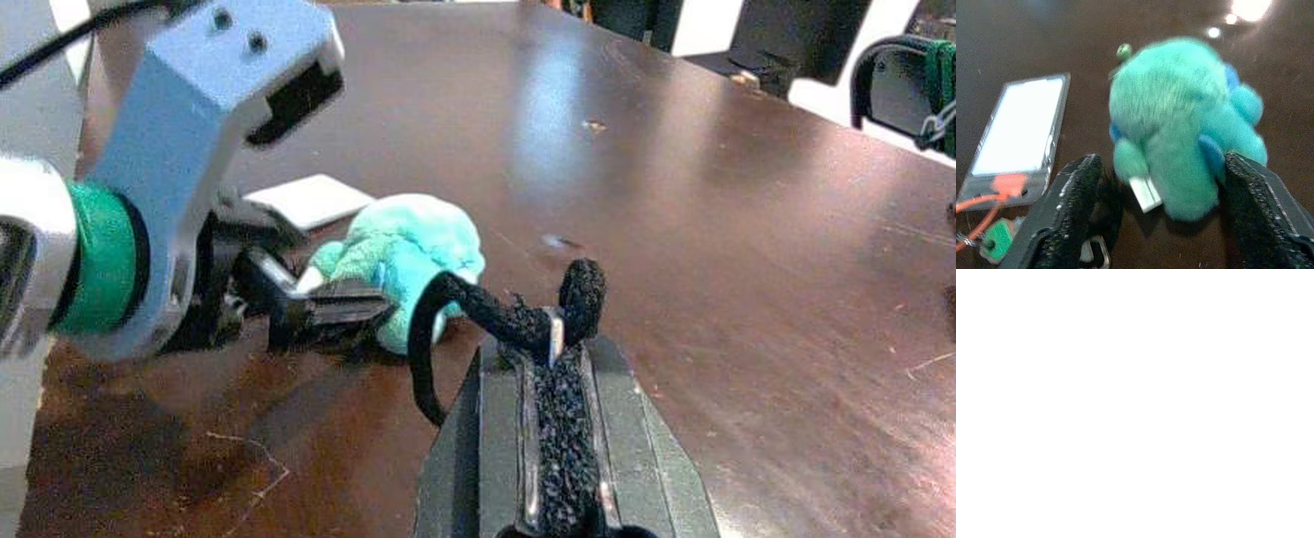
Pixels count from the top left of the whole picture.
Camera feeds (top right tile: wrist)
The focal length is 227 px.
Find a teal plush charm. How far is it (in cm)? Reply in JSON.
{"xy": [1179, 118], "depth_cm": 10.4}
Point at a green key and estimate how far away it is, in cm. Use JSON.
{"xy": [995, 241], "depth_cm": 13.9}
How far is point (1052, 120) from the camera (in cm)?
17.3
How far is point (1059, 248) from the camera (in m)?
0.063
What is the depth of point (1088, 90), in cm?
18.2
